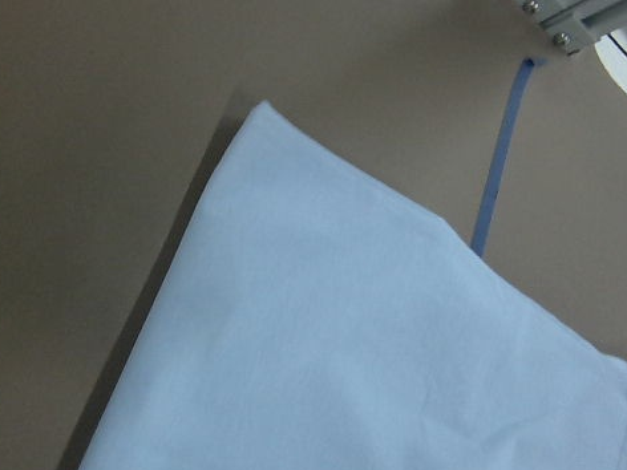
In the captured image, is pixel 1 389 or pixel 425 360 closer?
pixel 1 389

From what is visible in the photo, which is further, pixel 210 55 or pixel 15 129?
pixel 210 55

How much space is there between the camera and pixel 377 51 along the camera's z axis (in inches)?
12.45

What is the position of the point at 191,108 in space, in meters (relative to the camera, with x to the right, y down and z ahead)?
(-0.049, -0.051, 0.248)

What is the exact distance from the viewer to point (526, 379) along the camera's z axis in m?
0.33

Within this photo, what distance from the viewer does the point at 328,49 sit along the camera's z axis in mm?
297

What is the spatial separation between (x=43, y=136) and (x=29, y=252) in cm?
4.1

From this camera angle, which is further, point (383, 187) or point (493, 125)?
point (493, 125)

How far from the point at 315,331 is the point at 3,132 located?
5.56 inches

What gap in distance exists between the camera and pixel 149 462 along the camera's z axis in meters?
0.21

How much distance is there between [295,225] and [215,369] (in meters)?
0.07

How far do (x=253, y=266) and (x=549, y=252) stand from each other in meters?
0.20

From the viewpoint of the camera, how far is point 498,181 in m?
0.35

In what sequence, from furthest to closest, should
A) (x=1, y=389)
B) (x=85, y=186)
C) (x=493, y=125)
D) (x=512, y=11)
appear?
(x=512, y=11) → (x=493, y=125) → (x=85, y=186) → (x=1, y=389)

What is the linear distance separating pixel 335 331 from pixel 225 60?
4.94 inches

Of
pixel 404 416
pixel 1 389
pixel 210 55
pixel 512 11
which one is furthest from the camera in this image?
pixel 512 11

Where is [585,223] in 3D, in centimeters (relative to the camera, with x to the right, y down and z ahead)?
(17.2, -0.7, 39.5)

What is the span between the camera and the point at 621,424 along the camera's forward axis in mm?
373

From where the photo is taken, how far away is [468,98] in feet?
1.15

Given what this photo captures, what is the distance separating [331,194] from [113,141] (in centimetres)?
9.9

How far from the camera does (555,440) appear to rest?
337 millimetres

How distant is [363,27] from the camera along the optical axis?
0.31 m

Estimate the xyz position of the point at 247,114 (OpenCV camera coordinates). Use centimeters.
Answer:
(-2.8, -5.2, 26.3)
